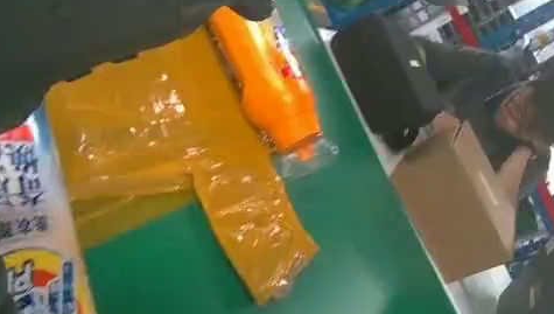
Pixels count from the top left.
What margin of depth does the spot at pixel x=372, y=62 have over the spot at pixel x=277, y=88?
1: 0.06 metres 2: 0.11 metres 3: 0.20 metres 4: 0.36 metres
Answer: 4
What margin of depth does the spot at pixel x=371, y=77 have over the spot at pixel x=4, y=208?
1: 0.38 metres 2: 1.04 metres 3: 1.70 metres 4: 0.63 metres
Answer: 4
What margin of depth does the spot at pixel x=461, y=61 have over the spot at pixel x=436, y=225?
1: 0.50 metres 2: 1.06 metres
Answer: 1
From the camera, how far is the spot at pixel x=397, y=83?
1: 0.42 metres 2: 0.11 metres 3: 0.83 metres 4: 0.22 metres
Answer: 3
